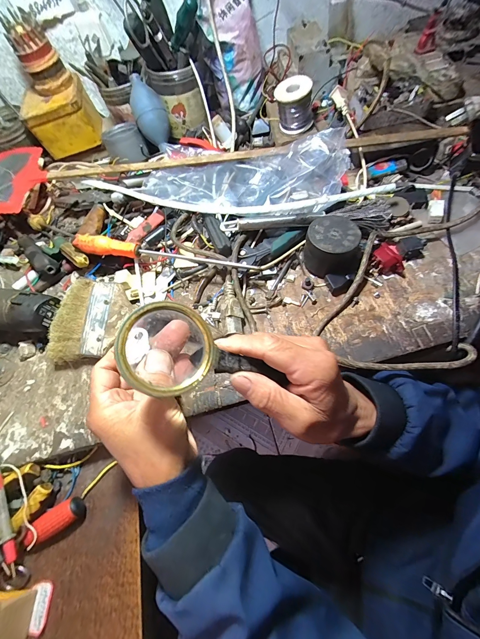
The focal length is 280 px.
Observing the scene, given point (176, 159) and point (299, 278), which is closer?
point (299, 278)

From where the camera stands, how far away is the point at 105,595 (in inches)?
10.31

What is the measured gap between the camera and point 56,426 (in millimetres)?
309

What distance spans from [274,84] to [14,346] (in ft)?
1.855

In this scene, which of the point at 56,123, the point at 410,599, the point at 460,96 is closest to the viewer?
the point at 410,599

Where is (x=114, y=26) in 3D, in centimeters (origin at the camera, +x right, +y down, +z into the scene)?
(-19.3, -45.1, 42.9)

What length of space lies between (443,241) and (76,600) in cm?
54.4

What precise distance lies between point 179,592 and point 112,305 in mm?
273

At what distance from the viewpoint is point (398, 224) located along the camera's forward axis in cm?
35.3

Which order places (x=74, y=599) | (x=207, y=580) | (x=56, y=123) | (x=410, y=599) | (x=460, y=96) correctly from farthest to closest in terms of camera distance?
(x=56, y=123) → (x=460, y=96) → (x=410, y=599) → (x=74, y=599) → (x=207, y=580)

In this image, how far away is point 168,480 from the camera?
21.4 cm

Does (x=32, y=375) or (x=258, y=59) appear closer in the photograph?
(x=32, y=375)

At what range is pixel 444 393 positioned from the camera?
306 mm

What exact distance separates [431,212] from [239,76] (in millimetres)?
366

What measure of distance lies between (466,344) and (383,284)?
0.101 m

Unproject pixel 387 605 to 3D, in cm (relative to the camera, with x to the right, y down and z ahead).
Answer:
(17.7, 34.2, 33.3)

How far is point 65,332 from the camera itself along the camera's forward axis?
1.073ft

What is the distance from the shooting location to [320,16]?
482 mm

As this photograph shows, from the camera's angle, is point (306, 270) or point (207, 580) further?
point (306, 270)

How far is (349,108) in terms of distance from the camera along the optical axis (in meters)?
0.404

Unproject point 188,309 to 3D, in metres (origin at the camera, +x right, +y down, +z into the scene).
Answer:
(-0.039, -0.008, 0.211)

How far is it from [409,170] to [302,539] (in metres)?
0.608

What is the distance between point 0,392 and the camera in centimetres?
33.5
